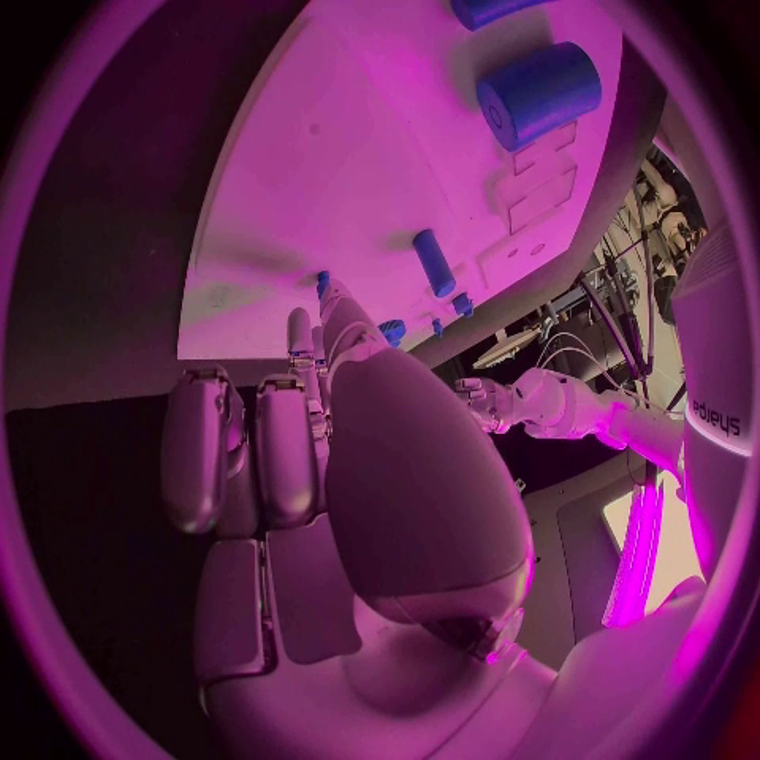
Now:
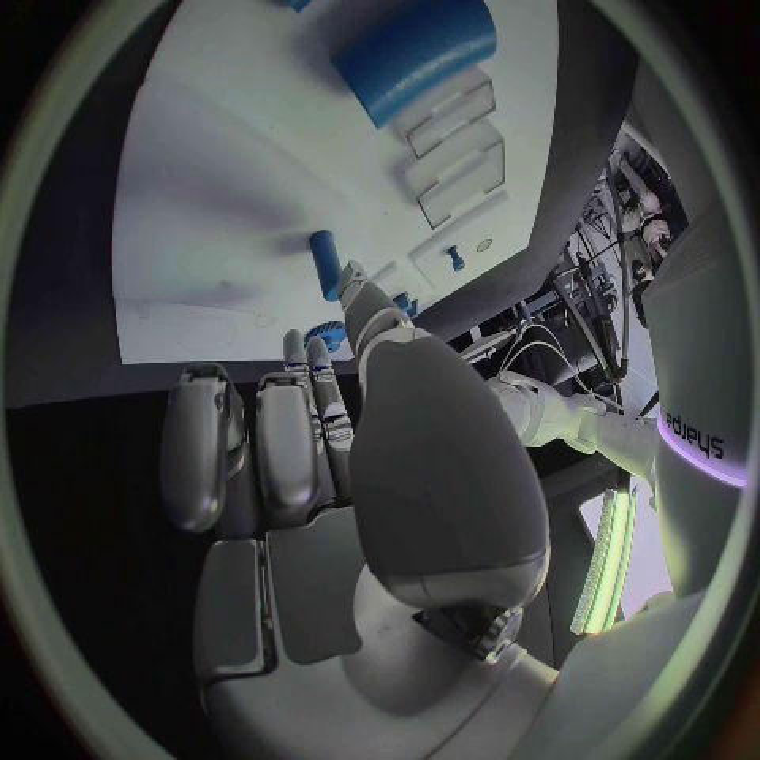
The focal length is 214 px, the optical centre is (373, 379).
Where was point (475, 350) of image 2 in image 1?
[500, 350]
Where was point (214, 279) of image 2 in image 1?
[307, 267]
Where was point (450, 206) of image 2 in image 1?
[527, 217]
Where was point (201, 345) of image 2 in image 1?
[268, 340]
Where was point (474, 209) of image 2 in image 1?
[537, 218]
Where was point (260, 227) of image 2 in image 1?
[370, 217]
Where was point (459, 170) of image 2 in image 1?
[541, 188]
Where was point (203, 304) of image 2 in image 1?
[287, 294]
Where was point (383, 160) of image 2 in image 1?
[485, 172]
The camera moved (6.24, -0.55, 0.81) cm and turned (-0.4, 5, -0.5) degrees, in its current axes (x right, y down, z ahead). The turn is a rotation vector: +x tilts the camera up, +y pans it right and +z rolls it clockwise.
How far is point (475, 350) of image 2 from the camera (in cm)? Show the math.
In image 1: (500, 350)
Lens distortion: too large to triangulate
Depth by eye ~ 154.9 cm
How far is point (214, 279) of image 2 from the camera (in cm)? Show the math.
In image 1: (307, 267)
Lens distortion: too large to triangulate
Depth by eye ~ 13.0 cm
